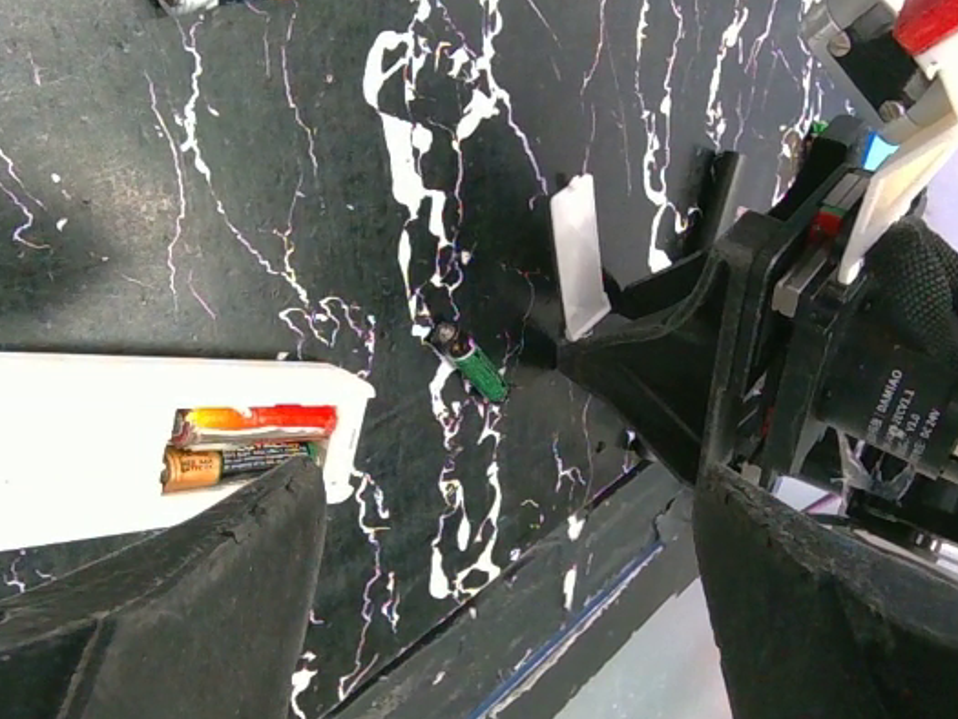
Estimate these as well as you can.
Input: Say the depth of the green battery seen at [455, 345]. (Unit: metres)
Output: 0.257 m
Input: What side-to-side motion aligns the claw with the green battery seen at [455, 345], in metres?
Output: 0.018 m to the left
